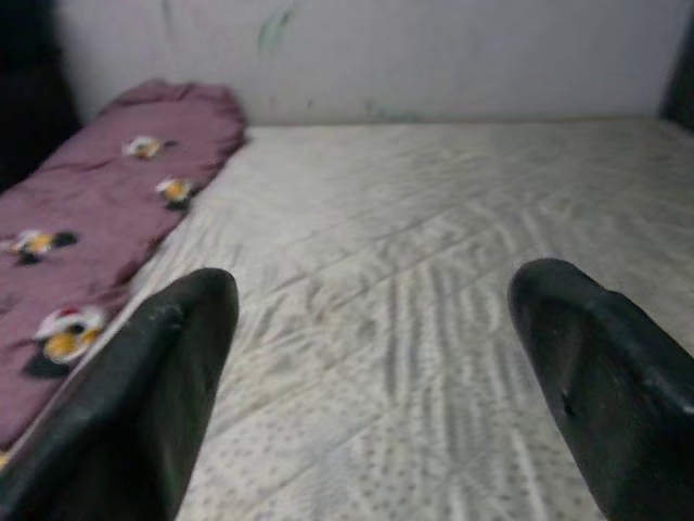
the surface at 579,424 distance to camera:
0.08 m
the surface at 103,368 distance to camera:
0.06 m
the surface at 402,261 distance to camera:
0.75 m
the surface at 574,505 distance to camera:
0.41 m
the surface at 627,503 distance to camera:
0.06 m
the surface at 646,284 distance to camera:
0.67 m
